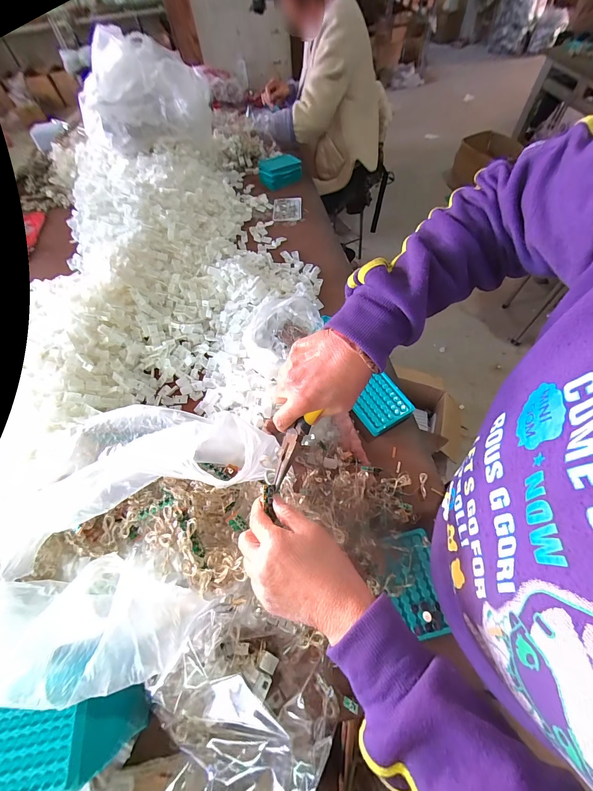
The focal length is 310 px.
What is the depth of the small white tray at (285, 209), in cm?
102.5
